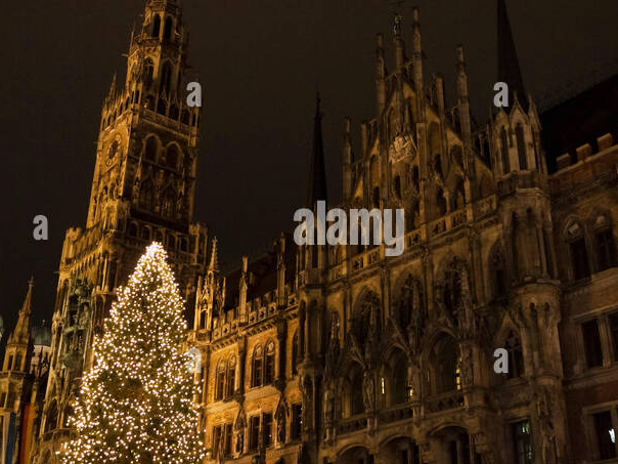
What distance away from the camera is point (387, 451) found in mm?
31574

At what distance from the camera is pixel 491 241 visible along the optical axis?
101 ft

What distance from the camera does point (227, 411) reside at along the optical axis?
4312 centimetres

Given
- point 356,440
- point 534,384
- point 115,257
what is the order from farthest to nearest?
point 115,257, point 356,440, point 534,384

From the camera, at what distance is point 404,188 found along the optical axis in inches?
1428

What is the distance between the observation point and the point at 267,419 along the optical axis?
4011 centimetres

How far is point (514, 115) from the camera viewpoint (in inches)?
1253

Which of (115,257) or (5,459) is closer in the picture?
(5,459)

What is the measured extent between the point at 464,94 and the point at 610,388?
15584 mm

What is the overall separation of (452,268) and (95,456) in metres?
16.9

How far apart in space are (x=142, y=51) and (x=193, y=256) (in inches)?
943

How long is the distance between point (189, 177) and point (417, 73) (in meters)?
38.8

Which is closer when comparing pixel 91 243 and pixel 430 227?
pixel 430 227

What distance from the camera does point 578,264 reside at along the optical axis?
29.2 m

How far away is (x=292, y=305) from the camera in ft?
134

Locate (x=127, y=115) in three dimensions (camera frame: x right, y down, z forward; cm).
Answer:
(-1772, -1132, 7222)

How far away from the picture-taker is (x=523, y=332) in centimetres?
2761

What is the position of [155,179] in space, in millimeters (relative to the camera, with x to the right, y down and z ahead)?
(-14636, -4880, 69817)

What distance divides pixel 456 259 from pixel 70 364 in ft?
135

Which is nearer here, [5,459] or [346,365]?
[346,365]

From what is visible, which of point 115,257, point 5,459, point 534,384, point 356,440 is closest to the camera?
point 534,384

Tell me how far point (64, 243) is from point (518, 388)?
54.9 meters

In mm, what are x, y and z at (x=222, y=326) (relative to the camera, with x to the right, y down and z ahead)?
(-5493, 6059, 45841)
